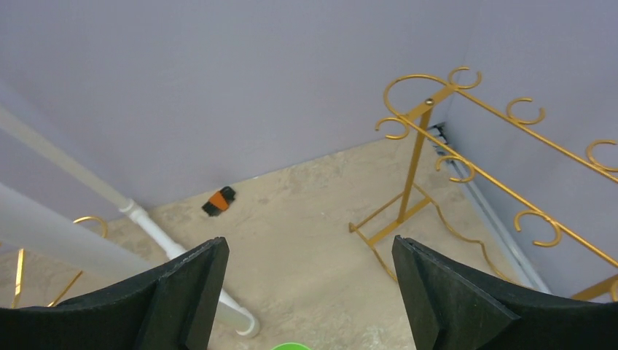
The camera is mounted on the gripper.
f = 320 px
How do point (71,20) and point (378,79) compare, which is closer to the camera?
point (71,20)
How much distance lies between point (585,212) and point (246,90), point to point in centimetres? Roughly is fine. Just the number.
56
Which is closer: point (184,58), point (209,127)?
point (184,58)
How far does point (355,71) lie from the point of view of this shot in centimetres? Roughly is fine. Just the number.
58
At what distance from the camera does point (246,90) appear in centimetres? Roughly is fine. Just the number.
55
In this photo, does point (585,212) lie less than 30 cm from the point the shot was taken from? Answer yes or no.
No
